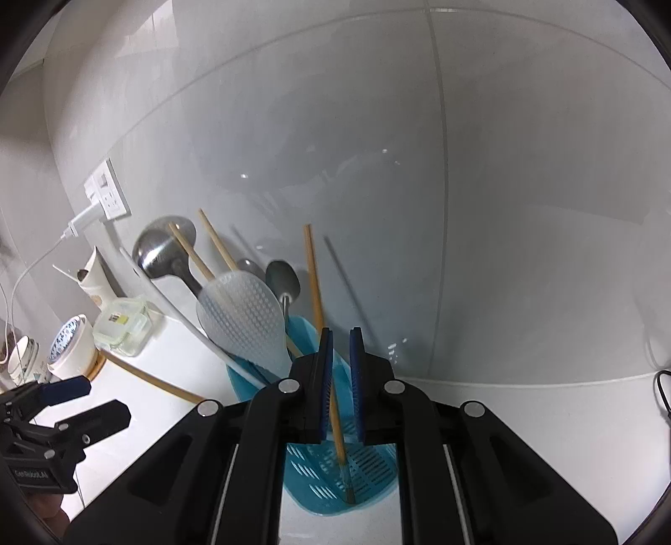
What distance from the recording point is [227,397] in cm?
30.0

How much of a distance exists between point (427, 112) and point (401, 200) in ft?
0.190

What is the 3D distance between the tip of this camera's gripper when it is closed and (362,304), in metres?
0.099

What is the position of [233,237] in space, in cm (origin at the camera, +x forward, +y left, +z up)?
(22.6, 10.2, 3.4)

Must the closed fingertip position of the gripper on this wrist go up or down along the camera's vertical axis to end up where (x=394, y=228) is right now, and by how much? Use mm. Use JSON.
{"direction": "up", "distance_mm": 66}

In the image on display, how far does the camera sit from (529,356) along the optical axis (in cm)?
20.1

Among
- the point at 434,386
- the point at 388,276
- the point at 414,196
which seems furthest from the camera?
the point at 434,386

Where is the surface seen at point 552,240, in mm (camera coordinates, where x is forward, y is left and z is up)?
(130, -140, 22)

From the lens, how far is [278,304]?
184 mm

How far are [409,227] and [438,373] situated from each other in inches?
7.29

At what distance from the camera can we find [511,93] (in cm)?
8.9

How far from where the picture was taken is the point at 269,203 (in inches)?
7.39

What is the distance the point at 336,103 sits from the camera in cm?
12.6

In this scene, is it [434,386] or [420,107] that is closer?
[420,107]

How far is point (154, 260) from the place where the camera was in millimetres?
159

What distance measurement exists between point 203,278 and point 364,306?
0.452 feet

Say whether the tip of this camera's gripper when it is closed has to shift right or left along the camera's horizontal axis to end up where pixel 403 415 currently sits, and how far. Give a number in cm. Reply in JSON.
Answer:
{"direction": "right", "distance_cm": 1.7}

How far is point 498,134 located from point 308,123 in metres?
0.112

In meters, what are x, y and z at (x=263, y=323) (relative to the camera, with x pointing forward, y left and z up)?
(0.184, 0.058, -0.038)

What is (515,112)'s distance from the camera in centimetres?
9.5

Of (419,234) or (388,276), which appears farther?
(388,276)

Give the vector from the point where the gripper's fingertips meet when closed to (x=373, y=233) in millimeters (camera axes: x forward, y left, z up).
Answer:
(48, -20, 64)

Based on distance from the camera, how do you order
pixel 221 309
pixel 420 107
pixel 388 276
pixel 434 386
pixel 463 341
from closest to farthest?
pixel 420 107
pixel 221 309
pixel 388 276
pixel 463 341
pixel 434 386

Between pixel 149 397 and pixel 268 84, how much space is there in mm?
459

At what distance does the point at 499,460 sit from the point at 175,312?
20.7 cm

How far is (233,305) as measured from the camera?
17.7 cm

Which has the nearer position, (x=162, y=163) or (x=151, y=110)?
(x=151, y=110)
